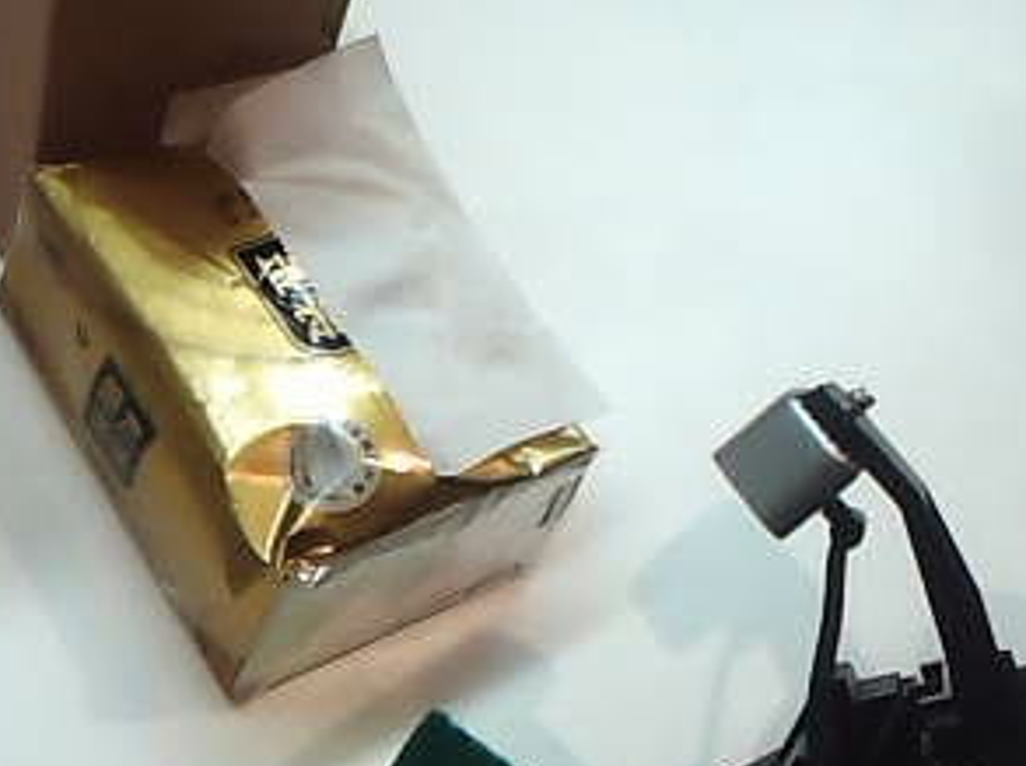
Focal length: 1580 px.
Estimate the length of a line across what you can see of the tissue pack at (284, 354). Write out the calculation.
True size ≈ 13.9 cm
Edges: (168, 152), (431, 610)
Size in pixels = sqrt((431 - 168)^2 + (610 - 152)^2) = 528 px
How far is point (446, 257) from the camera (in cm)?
43.3
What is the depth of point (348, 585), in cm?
37.3
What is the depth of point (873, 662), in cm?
46.3
